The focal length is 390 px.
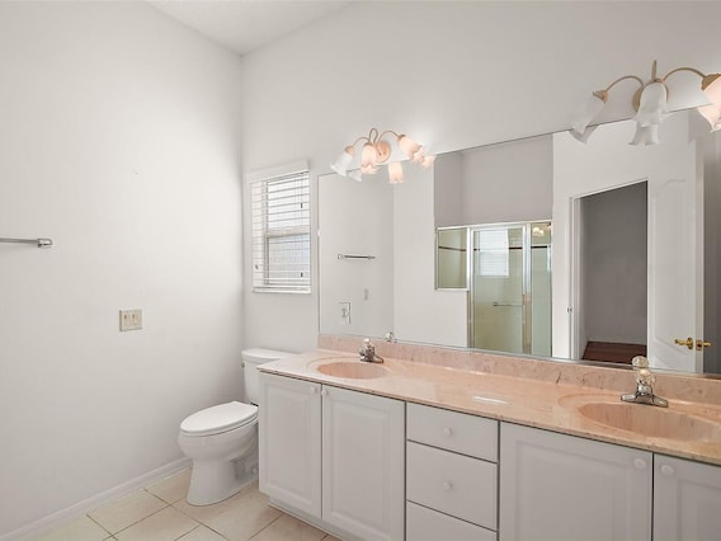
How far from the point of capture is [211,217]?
2.73 m

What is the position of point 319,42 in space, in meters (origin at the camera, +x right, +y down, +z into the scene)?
(-0.26, -1.44, 2.48)

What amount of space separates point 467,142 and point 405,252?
637 millimetres

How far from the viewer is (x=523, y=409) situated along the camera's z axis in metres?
1.38

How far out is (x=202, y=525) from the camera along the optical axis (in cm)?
198

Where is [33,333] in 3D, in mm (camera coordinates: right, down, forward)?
(-1592, 306, 1918)

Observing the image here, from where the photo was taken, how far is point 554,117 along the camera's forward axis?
1735 mm

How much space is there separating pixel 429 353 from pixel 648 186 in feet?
3.93

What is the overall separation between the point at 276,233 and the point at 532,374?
187cm

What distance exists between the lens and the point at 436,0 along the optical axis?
2013 mm

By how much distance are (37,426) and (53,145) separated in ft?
4.57

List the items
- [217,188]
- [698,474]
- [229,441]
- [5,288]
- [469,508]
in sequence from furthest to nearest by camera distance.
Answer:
[217,188] > [229,441] > [5,288] > [469,508] > [698,474]

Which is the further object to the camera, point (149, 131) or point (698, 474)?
point (149, 131)

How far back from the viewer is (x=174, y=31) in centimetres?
249

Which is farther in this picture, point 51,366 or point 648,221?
point 51,366

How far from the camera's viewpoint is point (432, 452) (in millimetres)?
1487

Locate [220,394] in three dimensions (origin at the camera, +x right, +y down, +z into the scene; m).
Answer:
(-0.99, 0.88, 2.78)

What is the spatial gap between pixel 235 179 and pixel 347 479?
7.04 feet

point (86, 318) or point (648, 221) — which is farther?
point (86, 318)

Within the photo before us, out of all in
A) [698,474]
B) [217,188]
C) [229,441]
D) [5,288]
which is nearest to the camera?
[698,474]

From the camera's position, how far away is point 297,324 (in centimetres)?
263

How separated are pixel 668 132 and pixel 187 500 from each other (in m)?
2.88

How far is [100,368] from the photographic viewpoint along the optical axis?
2163 millimetres
